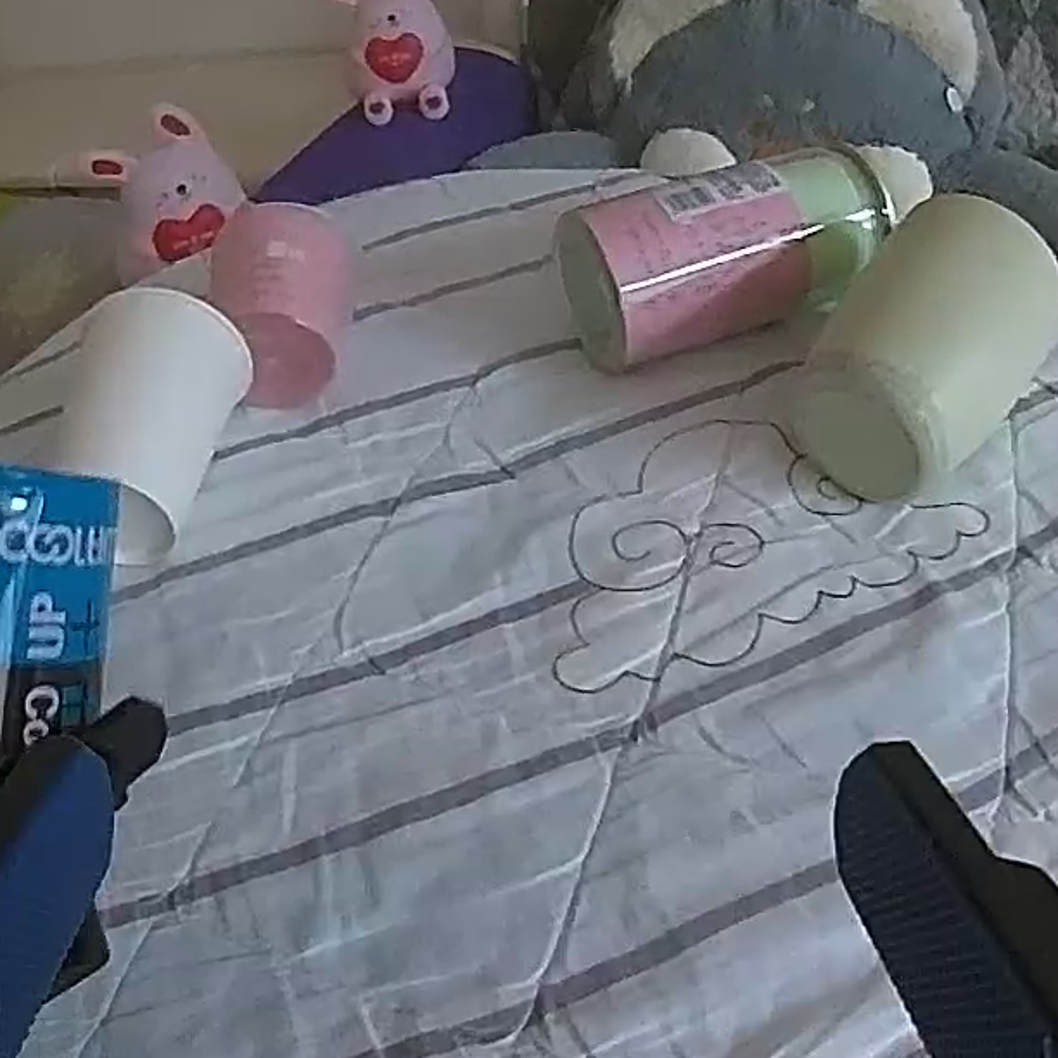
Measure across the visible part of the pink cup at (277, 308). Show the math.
Real size ≈ 8.8 cm
Opposite edges: (266, 409), (289, 204)
Apparent size = √((289 - 266)² + (409 - 204)²) = 206 px
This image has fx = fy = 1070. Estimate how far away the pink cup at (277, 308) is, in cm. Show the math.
Depth = focal length · real size / apparent size = 1070 · 8.8 / 206 = 45.7 cm
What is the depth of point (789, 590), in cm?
33.0
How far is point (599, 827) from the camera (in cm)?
27.8
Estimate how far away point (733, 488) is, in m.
0.37
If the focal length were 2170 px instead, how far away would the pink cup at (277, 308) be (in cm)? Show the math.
Depth = focal length · real size / apparent size = 2170 · 8.8 / 206 = 92.7 cm
